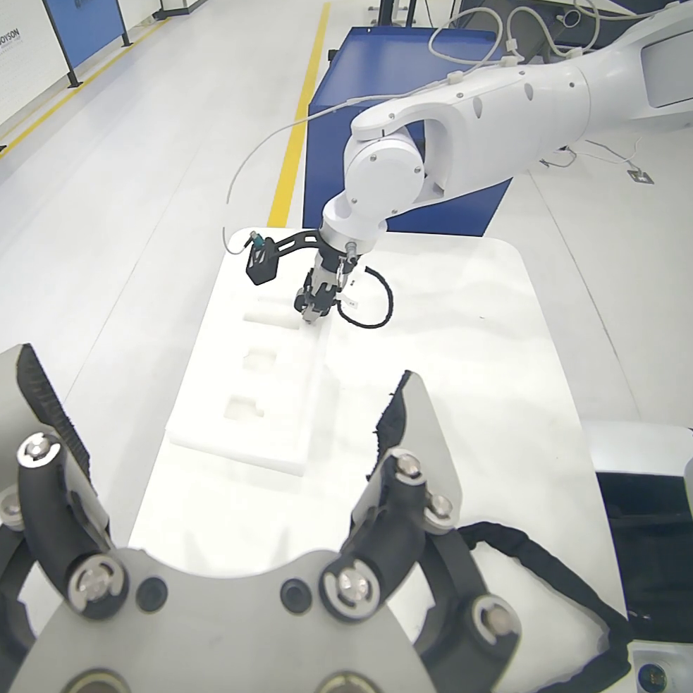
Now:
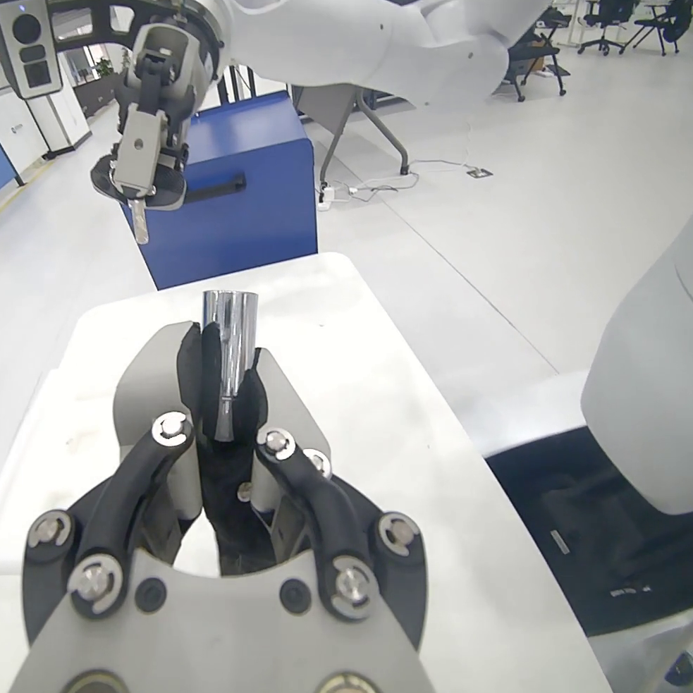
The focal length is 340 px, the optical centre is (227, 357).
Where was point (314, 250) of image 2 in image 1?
[482, 232]
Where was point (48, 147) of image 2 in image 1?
[161, 5]
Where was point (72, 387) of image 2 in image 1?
[240, 306]
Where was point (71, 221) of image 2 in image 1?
[178, 102]
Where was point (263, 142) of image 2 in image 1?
hidden
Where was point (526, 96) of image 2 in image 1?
out of view
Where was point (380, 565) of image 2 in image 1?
on the gripper
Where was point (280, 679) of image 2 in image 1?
on the gripper
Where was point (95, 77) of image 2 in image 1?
out of view
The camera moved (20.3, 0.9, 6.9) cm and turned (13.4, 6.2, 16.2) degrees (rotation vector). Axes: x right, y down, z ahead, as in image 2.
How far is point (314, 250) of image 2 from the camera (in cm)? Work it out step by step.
Match in image 1: (482, 232)
Lens distortion: too large to triangulate
Depth ≈ 76.2 cm
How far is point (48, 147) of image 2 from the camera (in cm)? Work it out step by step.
Match in image 1: (161, 5)
Lens distortion: too large to triangulate
Depth ≈ 543.1 cm
